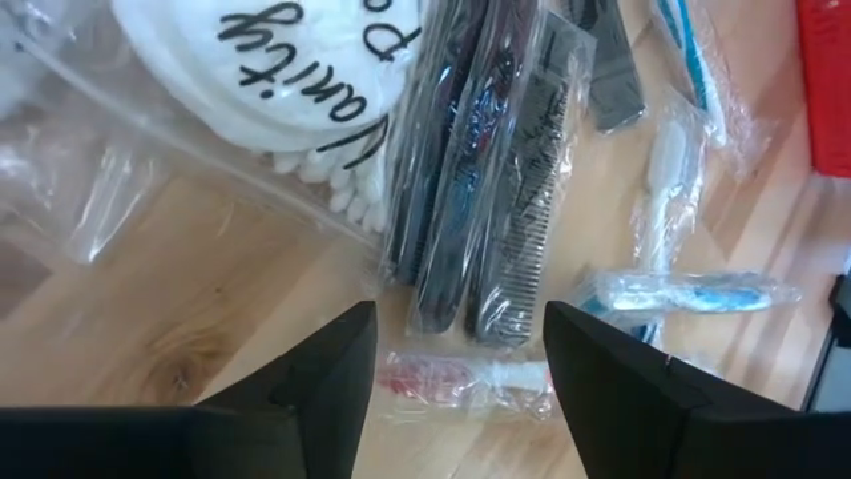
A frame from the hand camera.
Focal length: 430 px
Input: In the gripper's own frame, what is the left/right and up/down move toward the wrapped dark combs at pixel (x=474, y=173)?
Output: right by 0.5 centimetres, then up by 2.8 centimetres
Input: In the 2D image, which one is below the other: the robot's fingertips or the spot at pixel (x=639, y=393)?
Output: the spot at pixel (x=639, y=393)
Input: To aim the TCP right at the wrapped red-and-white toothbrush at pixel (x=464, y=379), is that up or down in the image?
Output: down
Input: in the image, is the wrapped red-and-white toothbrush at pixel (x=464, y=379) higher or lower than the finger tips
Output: lower
